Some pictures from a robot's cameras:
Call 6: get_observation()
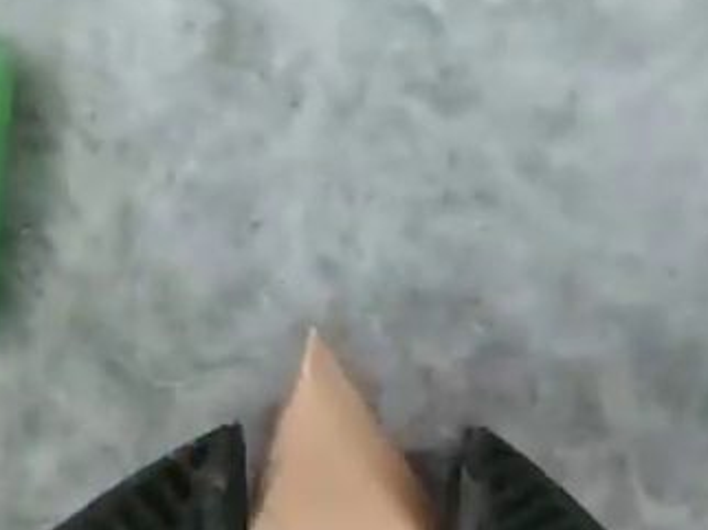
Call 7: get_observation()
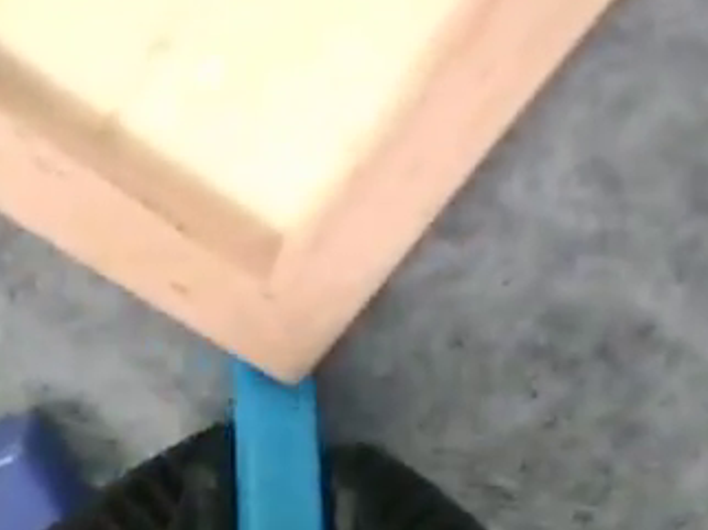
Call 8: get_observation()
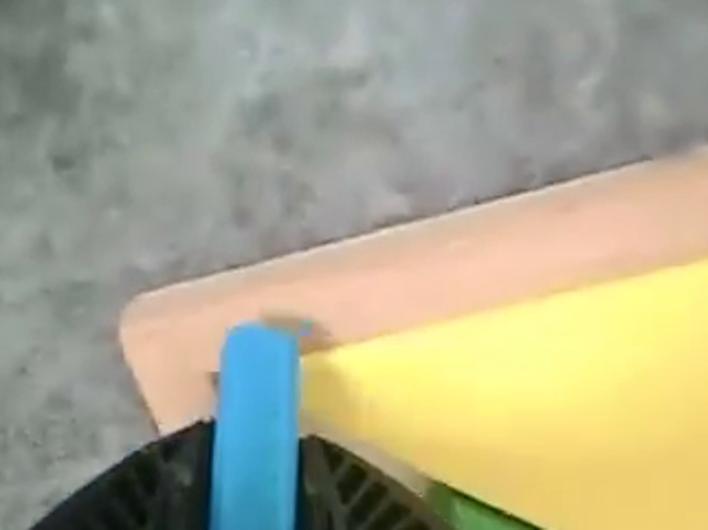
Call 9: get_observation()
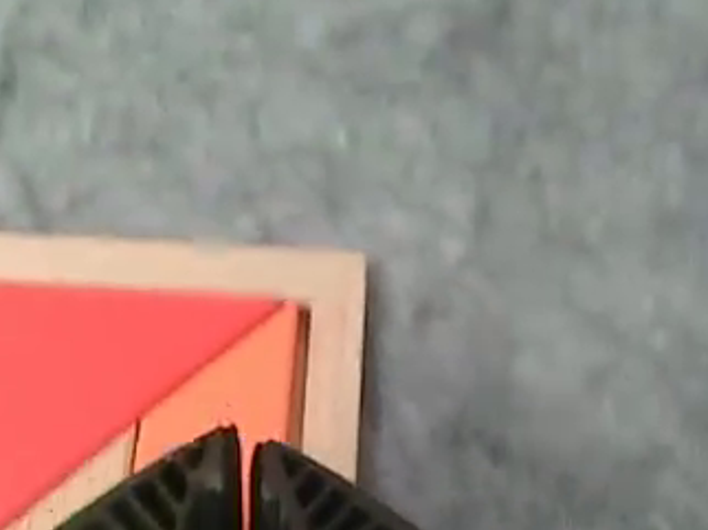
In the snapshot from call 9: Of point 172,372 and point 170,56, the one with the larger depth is point 170,56.
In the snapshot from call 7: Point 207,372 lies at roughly one hundred thirteen millimetres from the camera.
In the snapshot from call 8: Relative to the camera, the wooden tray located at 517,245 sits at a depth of one hundred eighteen millimetres.
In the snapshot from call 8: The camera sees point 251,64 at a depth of one hundred eighteen millimetres.
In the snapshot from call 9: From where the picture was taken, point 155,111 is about two hundred six millimetres away.
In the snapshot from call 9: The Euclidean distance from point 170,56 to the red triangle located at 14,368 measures seventy-six millimetres.
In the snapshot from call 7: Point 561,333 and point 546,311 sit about three millimetres from each other.
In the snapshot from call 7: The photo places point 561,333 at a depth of one hundred fourteen millimetres.
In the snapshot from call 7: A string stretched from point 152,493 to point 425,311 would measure thirty-six millimetres.
